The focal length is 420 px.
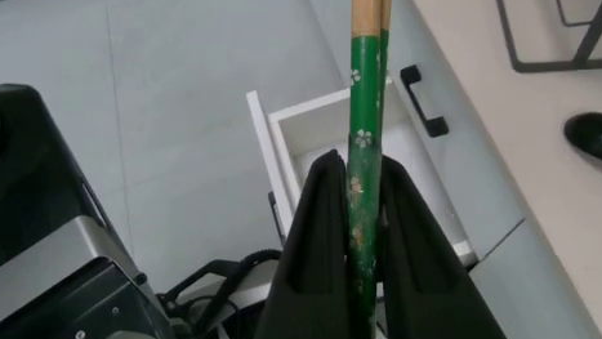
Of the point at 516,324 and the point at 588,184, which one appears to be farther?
the point at 516,324

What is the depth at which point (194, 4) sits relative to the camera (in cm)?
155.6

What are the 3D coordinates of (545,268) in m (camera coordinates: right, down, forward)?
(0.211, 0.086, 0.344)

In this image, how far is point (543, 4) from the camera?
0.377 meters

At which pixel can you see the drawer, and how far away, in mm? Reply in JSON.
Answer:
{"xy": [317, 139], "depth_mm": 795}

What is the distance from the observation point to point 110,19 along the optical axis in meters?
1.621

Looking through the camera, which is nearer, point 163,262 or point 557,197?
point 557,197

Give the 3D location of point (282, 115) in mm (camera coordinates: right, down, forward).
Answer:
(-30, -91, 718)

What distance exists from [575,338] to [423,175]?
45.0 cm

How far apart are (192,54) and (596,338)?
1.423 meters

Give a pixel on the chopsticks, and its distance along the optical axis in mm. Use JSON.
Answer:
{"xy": [369, 23], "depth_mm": 101}

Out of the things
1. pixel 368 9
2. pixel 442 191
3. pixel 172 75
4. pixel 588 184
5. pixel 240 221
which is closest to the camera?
pixel 368 9

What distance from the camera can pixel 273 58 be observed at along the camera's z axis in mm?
1383

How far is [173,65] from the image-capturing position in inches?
58.01

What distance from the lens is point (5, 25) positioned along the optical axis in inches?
68.51

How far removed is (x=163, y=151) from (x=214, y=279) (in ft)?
1.827

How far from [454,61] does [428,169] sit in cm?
41.4

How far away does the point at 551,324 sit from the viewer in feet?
1.212

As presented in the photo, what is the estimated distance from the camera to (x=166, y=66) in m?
1.477
